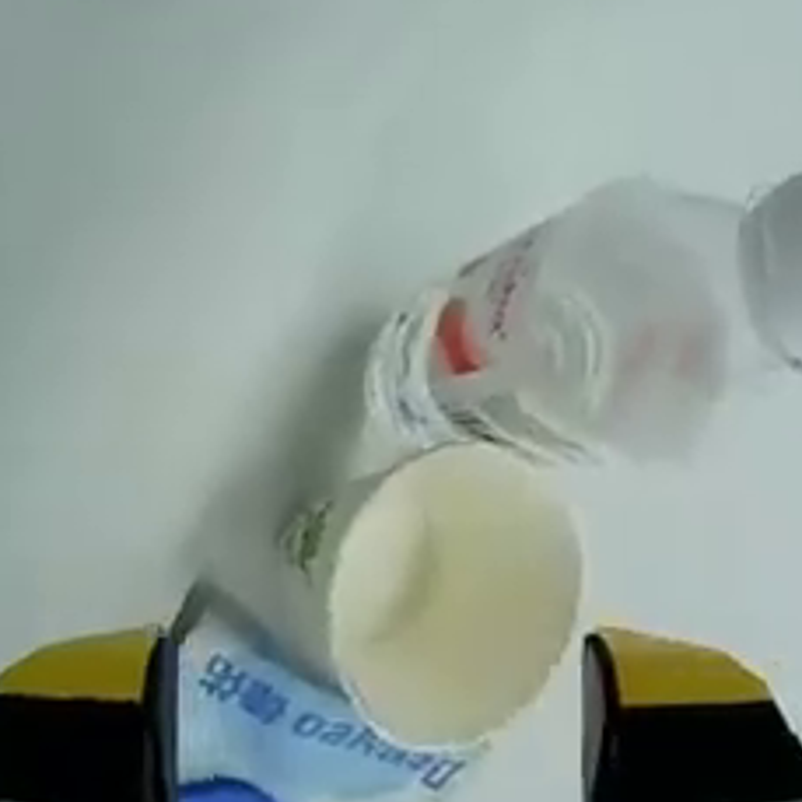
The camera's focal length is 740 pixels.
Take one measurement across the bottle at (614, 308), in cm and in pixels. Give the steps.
True span ≈ 5.7 cm
Edge pixels: (604, 185), (628, 461)
Apparent span = √((628 − 604)² + (461 − 185)²) = 277 px
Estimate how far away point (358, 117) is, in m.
0.269
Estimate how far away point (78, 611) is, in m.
0.202
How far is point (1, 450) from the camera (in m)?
0.205
